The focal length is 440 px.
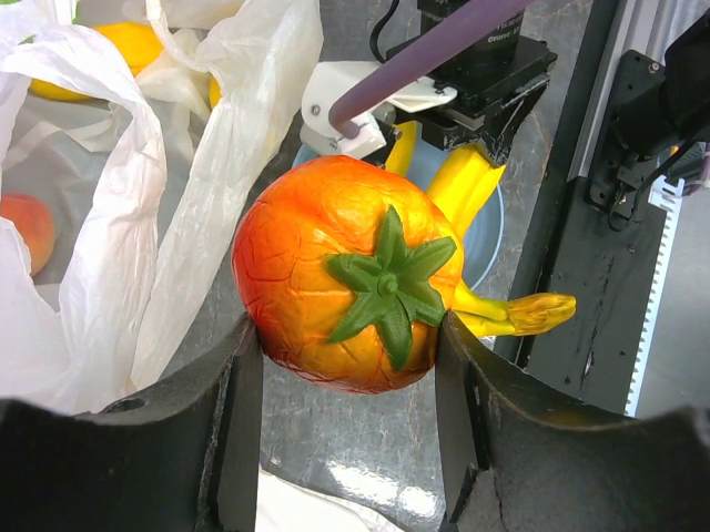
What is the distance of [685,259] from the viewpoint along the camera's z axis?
472 millimetres

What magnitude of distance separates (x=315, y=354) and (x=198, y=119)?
0.30 m

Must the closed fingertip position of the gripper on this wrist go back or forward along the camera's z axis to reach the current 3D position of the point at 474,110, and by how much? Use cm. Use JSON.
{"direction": "forward", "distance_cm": 8.6}

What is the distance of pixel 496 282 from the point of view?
1.389ft

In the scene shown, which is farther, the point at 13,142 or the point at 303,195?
the point at 13,142

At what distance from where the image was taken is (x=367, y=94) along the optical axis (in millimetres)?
175

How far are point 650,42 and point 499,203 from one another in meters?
0.32

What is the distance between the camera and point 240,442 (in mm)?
96

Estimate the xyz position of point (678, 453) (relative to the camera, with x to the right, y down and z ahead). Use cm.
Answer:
(2.8, 1.7, 3.9)

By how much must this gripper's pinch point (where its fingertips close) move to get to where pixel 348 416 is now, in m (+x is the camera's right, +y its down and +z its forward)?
(-0.009, 0.110, 0.227)

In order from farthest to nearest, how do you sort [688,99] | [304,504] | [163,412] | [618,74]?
[618,74] → [688,99] → [304,504] → [163,412]

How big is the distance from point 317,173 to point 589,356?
40.1 centimetres

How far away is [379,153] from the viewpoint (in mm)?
229

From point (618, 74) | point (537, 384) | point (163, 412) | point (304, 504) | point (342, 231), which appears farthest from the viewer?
point (618, 74)

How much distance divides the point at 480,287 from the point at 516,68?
0.22m

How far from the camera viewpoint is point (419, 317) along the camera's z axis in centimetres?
12.9

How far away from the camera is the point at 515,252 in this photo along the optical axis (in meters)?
0.43

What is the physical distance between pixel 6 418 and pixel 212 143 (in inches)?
8.00

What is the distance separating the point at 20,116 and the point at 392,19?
35.2cm

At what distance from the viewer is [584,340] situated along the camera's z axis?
43.1 cm

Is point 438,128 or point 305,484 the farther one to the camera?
point 305,484

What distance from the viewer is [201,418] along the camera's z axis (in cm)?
7.3

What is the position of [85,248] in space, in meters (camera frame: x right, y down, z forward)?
(-0.117, -0.008, 0.183)

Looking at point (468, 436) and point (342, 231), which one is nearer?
point (468, 436)

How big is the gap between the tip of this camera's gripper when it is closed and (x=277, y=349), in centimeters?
3.2

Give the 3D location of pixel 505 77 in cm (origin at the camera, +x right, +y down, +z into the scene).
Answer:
(8.0, -10.7, 24.2)

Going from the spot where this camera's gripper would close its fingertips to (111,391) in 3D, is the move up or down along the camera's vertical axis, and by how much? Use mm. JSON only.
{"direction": "down", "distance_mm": 41}
